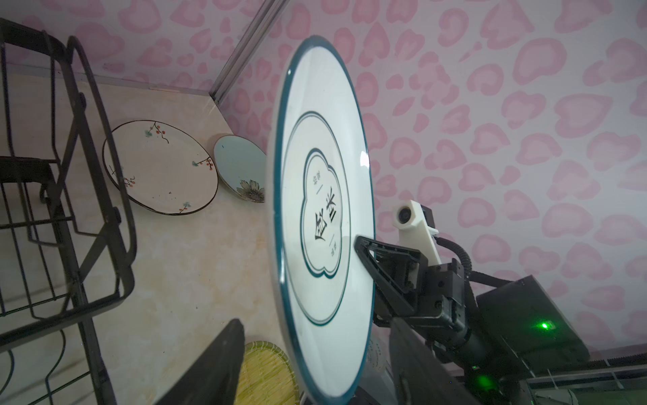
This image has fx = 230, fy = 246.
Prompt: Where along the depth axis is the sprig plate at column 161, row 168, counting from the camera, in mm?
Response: 449mm.

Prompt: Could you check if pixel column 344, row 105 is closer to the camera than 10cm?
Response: No.

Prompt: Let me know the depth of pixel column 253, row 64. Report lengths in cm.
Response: 64.8cm.

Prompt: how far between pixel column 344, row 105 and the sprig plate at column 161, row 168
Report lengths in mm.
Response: 427mm.

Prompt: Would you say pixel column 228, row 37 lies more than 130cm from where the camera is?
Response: No.

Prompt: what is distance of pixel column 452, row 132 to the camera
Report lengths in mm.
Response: 488mm.

